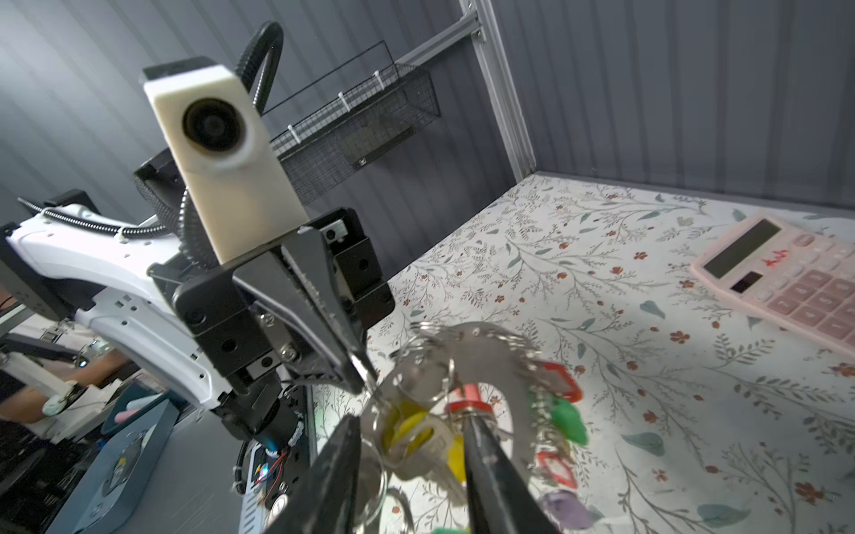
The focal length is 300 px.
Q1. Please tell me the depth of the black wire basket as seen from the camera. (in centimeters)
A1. 64.9

